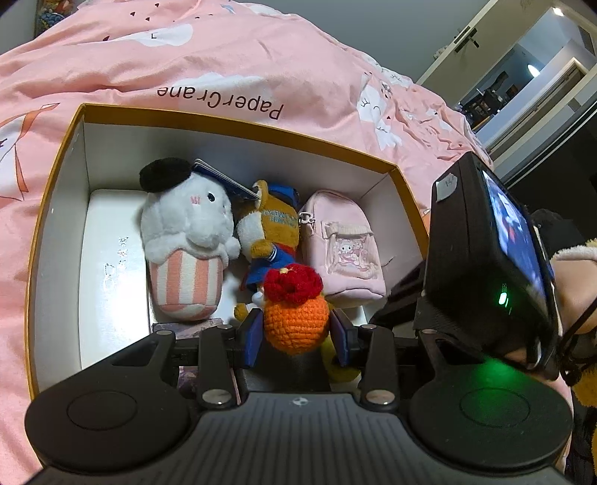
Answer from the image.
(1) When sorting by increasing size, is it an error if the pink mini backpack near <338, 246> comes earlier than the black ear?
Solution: yes
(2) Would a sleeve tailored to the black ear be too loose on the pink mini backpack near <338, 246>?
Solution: no
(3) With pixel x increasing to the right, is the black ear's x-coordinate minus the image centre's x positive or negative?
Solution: negative
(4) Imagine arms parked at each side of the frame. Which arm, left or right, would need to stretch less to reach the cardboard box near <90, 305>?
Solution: left
